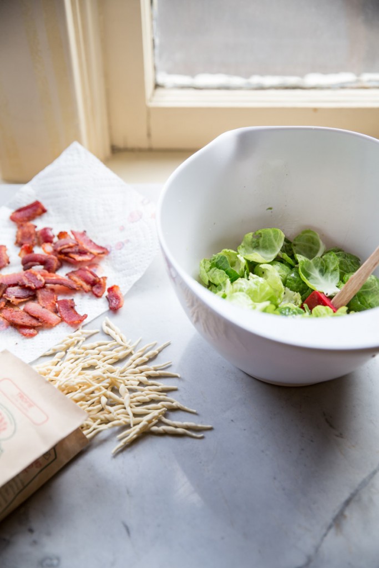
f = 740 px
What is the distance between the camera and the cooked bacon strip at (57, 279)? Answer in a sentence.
The scene depth at the cooked bacon strip at (57, 279) is 80.4 centimetres.
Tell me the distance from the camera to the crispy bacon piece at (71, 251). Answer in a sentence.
The distance between the lens and the crispy bacon piece at (71, 251) is 83.6 centimetres.
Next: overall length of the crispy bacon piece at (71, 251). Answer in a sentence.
In the real world, the longest dimension of the crispy bacon piece at (71, 251) is about 4.6 centimetres.
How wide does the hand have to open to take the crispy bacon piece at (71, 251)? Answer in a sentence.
From the image, the width of the crispy bacon piece at (71, 251) is estimated at 2.5 centimetres.
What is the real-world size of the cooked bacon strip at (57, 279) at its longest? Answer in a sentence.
The estimate for the length of the cooked bacon strip at (57, 279) is 4.4 centimetres.
